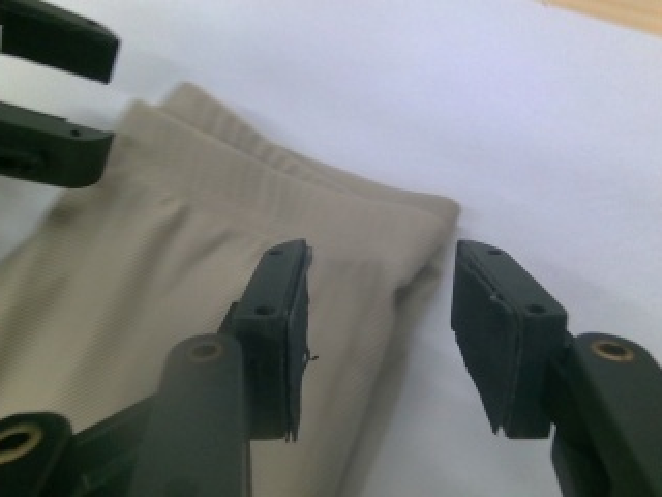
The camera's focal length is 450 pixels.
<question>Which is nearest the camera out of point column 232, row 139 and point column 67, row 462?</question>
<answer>point column 67, row 462</answer>
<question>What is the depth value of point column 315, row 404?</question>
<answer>about 0.123 m</answer>
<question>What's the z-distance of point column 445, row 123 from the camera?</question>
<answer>about 0.184 m</answer>
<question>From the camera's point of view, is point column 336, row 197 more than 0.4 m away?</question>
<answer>no</answer>
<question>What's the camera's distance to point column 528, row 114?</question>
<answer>about 0.180 m</answer>
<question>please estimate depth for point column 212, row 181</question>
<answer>about 0.178 m</answer>
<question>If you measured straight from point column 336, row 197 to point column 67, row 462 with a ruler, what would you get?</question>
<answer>about 0.120 m</answer>
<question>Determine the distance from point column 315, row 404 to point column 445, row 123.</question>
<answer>about 0.123 m</answer>
